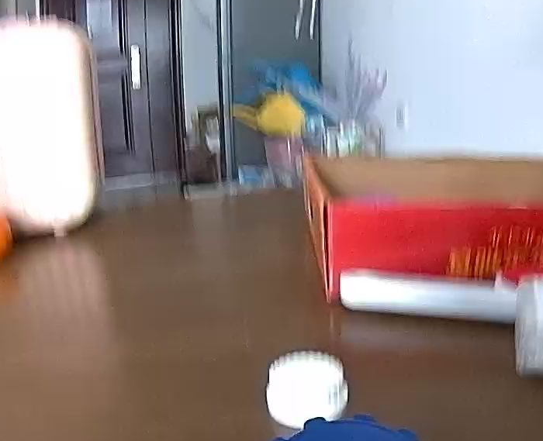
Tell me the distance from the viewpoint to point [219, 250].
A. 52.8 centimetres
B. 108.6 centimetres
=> A. 52.8 centimetres
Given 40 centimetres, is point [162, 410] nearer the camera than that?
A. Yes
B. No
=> A. Yes
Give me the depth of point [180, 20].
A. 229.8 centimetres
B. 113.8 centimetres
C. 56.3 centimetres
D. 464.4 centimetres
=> D. 464.4 centimetres
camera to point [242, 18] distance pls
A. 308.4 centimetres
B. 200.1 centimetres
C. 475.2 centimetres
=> A. 308.4 centimetres
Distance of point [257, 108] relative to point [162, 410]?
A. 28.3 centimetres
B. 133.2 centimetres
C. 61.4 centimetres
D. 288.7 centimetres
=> D. 288.7 centimetres
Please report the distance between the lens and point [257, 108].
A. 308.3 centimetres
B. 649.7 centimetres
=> A. 308.3 centimetres
